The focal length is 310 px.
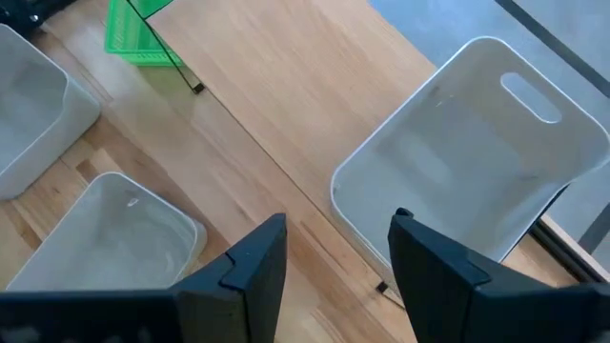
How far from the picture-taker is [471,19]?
174.1cm

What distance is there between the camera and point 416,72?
0.326 metres

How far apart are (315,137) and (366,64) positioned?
0.097m

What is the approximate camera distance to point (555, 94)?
0.242 m

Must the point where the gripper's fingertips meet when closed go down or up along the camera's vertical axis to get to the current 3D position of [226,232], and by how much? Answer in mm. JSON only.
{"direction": "down", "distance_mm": 63}

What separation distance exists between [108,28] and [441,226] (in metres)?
0.482

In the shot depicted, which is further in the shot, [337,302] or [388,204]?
[337,302]

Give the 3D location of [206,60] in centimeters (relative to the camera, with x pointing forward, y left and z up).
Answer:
(31.4, 10.6, 11.4)

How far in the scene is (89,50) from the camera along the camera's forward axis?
0.465m

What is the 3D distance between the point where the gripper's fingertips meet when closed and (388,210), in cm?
19.4

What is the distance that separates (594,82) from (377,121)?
208.9 centimetres

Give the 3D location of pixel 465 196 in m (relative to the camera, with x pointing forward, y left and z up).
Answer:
(0.286, -0.143, -0.022)

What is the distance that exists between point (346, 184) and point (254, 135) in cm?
10.0

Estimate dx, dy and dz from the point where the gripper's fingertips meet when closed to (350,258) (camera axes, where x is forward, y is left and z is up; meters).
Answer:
(0.318, -0.044, -0.100)

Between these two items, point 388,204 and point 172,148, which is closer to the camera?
point 388,204

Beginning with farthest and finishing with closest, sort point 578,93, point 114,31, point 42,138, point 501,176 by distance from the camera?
point 578,93 → point 114,31 → point 42,138 → point 501,176

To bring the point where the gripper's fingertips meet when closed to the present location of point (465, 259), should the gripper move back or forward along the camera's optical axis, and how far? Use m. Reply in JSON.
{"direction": "back", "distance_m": 0.038}

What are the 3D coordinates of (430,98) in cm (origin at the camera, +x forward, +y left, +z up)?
(28.7, -11.1, 6.9)

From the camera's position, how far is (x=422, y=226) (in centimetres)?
9.5

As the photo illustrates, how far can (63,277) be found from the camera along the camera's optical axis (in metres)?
0.383

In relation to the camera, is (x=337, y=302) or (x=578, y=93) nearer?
(x=337, y=302)

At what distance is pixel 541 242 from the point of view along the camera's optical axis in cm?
44.7

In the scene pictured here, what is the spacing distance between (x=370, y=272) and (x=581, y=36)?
2.180 metres

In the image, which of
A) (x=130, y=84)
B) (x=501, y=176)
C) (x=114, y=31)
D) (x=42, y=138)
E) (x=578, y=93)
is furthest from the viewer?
(x=578, y=93)

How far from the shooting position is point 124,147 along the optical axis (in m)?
0.439

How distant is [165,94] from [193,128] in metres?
0.068

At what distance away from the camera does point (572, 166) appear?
26.5 cm
